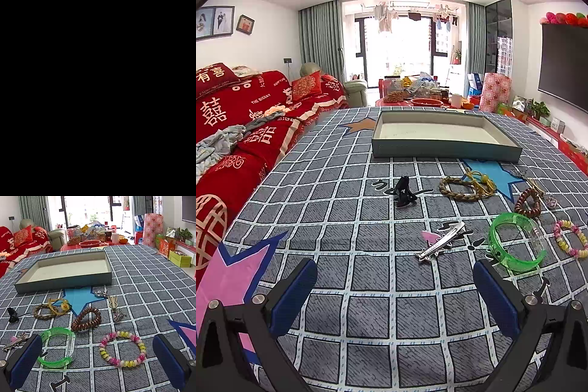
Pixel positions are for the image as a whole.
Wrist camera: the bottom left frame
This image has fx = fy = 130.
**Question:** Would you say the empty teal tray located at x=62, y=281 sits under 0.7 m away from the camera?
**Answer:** Yes

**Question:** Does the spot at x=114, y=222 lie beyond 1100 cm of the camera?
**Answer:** No

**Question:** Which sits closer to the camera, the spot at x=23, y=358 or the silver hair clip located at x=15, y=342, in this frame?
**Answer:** The spot at x=23, y=358

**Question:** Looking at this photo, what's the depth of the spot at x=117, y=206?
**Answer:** Approximately 407 cm

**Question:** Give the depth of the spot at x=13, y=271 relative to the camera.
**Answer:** Approximately 54 cm

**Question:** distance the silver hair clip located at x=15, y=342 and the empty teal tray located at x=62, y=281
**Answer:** Approximately 19 cm

